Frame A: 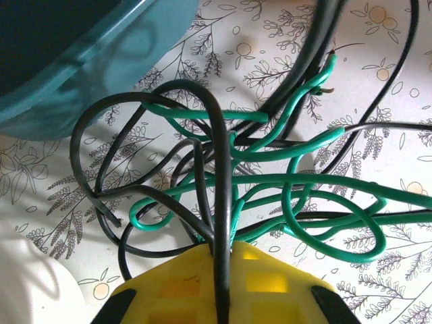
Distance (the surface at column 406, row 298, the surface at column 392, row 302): 0.9cm
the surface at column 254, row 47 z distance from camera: 16.3cm
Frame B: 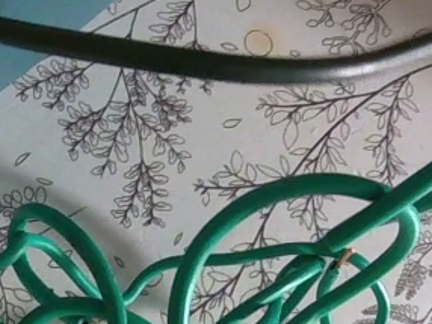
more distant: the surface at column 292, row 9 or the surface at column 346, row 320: the surface at column 292, row 9
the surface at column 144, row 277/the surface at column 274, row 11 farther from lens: the surface at column 274, row 11
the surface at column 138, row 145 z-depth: 15.6cm
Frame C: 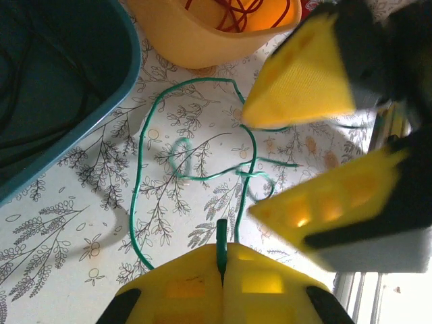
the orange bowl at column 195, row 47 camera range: 20.6cm
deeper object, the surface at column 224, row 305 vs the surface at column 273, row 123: the surface at column 273, row 123
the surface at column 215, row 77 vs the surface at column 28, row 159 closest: the surface at column 28, row 159
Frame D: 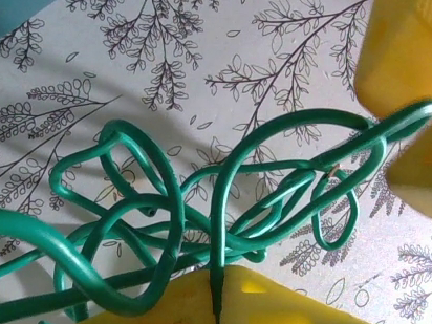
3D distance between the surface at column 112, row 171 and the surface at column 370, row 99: 7.4cm
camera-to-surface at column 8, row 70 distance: 12.2cm
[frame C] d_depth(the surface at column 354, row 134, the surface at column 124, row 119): 16.7cm
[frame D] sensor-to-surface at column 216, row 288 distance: 8.2cm
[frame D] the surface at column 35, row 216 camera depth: 11.9cm
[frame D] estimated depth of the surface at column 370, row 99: 8.7cm
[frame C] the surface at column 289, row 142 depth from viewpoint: 29.7cm
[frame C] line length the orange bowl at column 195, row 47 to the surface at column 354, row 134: 27.3cm
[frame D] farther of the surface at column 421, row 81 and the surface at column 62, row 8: the surface at column 62, row 8
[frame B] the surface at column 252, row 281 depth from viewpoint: 15.4cm
